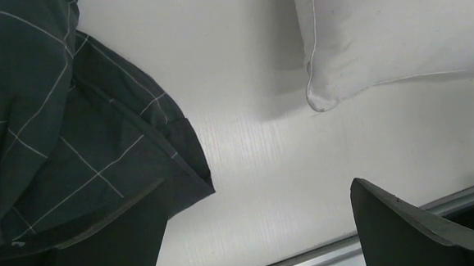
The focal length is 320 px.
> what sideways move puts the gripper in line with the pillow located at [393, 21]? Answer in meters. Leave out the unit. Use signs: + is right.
+0.136
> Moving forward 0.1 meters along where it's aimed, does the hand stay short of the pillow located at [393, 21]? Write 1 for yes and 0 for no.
1
